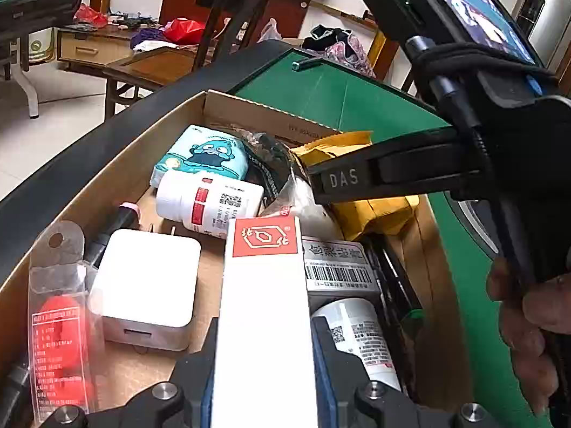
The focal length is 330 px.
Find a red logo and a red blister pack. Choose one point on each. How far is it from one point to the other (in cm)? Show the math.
Red logo: pixel (265, 236), depth ~ 12.4 cm
Red blister pack: pixel (60, 331), depth ~ 9.9 cm
Gap across the image ~ 8.1 cm
Depth gap = 12.4 - 9.9 = 2.5 cm
Total distance = sqrt(gap across the image**2 + depth gap**2) = sqrt(8.1**2 + 2.5**2) = 8.5 cm
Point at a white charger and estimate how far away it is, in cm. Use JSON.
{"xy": [147, 288], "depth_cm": 13.1}
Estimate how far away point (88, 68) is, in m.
1.926
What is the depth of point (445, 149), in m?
0.089
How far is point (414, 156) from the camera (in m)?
0.097
